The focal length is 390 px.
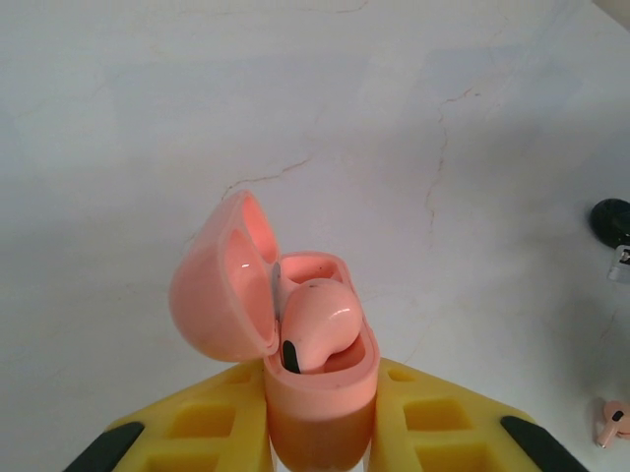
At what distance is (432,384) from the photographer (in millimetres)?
74

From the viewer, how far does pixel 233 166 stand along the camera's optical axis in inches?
11.42

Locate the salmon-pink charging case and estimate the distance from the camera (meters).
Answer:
(321,418), 0.068 meters

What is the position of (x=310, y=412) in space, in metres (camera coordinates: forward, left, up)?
(0.067, 0.001, -0.031)

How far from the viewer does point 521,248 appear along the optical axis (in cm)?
30.9

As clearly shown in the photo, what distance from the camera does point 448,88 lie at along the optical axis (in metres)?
0.413

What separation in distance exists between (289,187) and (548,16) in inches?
22.03

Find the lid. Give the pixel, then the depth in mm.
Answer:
[219, 287], 67 mm

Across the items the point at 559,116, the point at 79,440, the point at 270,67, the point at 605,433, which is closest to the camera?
the point at 79,440

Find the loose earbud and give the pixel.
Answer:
(613, 420)

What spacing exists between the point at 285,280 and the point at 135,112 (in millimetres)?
271

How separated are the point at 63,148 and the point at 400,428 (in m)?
0.291

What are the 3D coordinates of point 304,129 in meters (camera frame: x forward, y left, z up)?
(0.329, 0.009, 0.090)

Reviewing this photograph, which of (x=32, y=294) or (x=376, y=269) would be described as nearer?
(x=32, y=294)

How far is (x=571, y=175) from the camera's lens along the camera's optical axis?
1.239ft

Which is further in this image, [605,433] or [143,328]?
[605,433]

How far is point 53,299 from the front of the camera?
0.212 meters

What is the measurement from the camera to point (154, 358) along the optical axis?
20.7 cm

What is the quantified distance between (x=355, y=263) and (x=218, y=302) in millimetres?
205

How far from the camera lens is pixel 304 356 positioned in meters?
0.072
